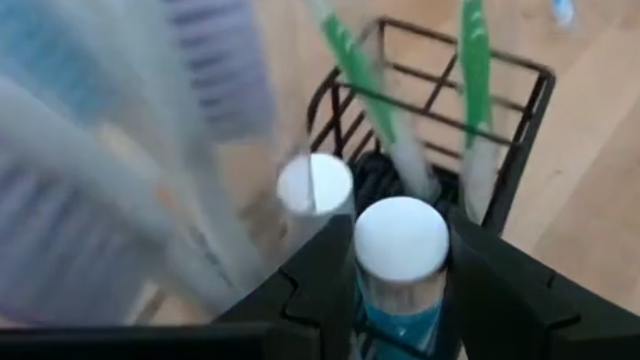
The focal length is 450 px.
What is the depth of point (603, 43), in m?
0.323
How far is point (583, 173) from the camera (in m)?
0.257
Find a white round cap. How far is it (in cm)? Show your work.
Position in the image: (402, 239)
Edge pixels: (401, 198), (401, 282)
Size in pixels = 282 - 198 = 84 px
True size: about 2.0 cm
Depth = focal length * true size / size in pixels = 450 * 2.0 / 84 = 10.7 cm
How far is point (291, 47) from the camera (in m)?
0.311
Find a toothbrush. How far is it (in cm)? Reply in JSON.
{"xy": [480, 154], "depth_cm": 17.6}
